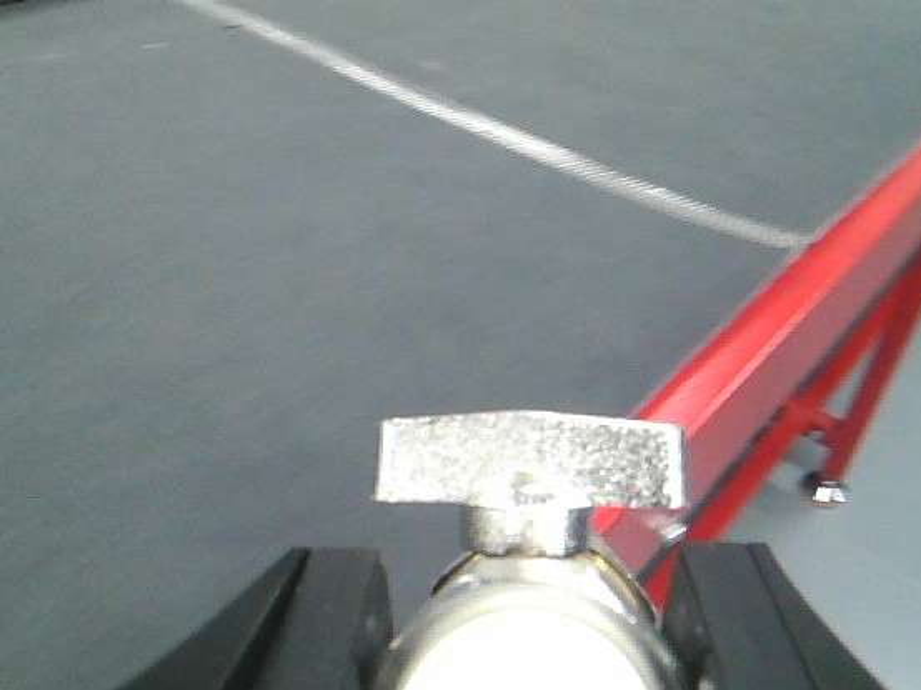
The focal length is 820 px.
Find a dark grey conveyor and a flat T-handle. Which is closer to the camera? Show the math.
Dark grey conveyor: at (252, 250), depth ≈ 60.5 cm
Flat T-handle: at (530, 462), depth ≈ 11.5 cm
Depths: 11.5 < 60.5
Answer: flat T-handle
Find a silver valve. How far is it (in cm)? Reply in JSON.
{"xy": [530, 669], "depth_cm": 9.2}
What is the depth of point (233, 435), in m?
0.45
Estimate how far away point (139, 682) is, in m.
0.08
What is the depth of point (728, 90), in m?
0.85
